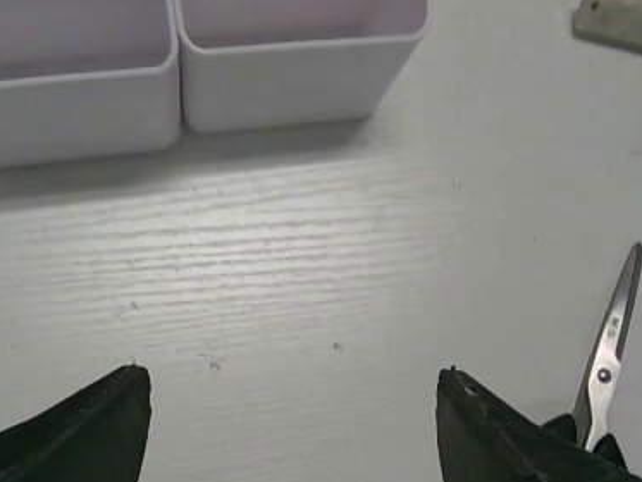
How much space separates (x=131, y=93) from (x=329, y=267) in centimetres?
11.2

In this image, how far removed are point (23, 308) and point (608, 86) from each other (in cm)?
30.3

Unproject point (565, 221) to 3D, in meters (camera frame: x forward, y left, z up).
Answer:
(0.333, -0.119, 0.009)

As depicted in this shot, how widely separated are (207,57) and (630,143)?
0.226m

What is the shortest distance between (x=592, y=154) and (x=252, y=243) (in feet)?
0.587

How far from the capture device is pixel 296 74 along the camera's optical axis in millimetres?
271

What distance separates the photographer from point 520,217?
1.078 ft

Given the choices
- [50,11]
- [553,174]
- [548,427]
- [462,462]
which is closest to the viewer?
[462,462]

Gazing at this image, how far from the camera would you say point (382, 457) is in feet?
0.938

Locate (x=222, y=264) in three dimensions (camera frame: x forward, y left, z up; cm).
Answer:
(29.5, 4.3, -1.1)

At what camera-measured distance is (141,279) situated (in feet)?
0.942

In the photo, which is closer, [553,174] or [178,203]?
[178,203]

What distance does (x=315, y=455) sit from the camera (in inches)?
11.05

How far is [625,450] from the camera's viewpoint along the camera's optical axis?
308mm

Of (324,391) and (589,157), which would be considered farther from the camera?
(589,157)

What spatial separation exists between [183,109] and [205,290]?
0.078 meters

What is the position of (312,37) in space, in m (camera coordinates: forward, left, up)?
(0.335, 0.004, 0.097)

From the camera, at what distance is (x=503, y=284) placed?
12.52 inches

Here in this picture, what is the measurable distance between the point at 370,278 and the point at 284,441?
8.2cm

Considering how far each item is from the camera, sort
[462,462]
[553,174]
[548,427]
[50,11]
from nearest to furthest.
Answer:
[462,462], [50,11], [548,427], [553,174]

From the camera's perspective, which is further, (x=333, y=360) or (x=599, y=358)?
(x=599, y=358)

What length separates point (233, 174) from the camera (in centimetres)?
30.7

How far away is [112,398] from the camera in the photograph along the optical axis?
0.121m
